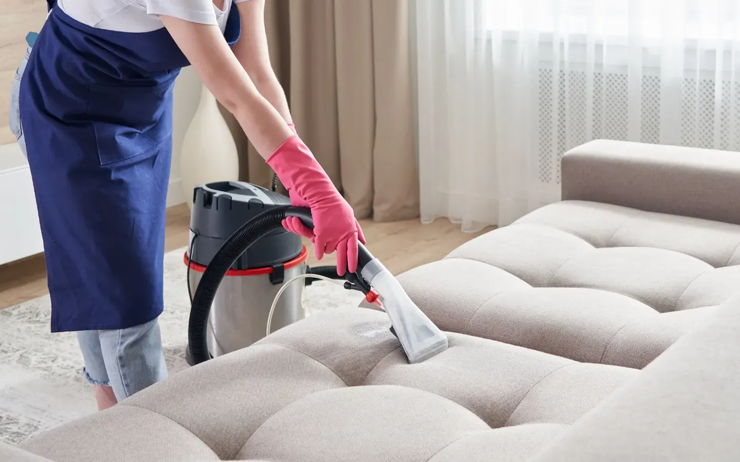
Any idea how wide the black vacuum lid is (m)? Roughly is fine.
Answer:
0.4 metres
What length does the pink rubber glove seen at column 319, row 203 have (m)? Roughly is fine.
Answer:
0.4 metres
How far is the black vacuum lid from where the picture was taken (m)? Roughly is fine.
Answer:
4.1 metres
Looking at this photo, what's the depth of the vacuum cleaner (m)? Roughly is fine.
Answer:
4.1 metres
